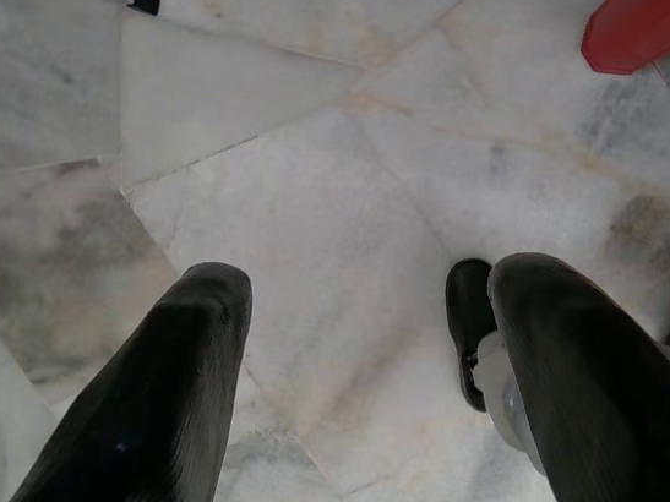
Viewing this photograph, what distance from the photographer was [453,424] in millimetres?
639

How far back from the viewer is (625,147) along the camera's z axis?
1.928ft

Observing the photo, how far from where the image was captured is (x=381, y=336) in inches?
25.41

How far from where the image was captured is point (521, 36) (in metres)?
0.591

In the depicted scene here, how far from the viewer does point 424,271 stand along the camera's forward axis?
0.631m

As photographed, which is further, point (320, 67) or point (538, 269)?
point (320, 67)

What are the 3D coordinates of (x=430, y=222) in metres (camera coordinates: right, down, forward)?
(0.121, -0.036, 0.625)

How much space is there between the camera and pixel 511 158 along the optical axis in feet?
1.988

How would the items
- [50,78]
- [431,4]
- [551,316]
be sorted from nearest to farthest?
1. [551,316]
2. [431,4]
3. [50,78]

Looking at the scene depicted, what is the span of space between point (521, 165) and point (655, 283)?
0.717ft

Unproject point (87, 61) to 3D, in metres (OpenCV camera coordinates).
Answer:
(-0.333, -0.255, 0.677)

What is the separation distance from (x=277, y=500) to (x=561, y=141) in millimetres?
604

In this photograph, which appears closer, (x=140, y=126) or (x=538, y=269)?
(x=538, y=269)

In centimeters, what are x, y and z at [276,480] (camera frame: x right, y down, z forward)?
(-8.1, 31.9, 68.8)

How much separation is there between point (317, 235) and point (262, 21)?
0.281 m

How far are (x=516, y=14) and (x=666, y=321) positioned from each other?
41.6 cm

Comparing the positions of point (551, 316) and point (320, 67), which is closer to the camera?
point (551, 316)

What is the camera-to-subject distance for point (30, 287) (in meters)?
0.724

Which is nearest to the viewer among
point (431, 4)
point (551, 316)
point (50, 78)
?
point (551, 316)

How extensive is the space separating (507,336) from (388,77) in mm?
570

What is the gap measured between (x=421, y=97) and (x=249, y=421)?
48.7 centimetres

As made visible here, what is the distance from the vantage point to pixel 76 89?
68.4 cm

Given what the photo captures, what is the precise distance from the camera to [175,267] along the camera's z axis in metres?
0.682
